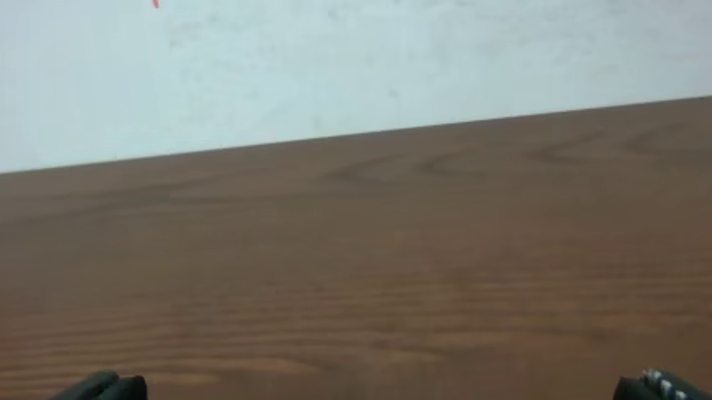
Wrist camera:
distance from camera to point (x=414, y=399) ... 0.292 m
deeper object, point (x=426, y=102) vs point (x=488, y=344) ... point (x=426, y=102)
point (x=160, y=359) depth ... 0.345 m
camera-to-point (x=45, y=112) distance ... 0.610 m
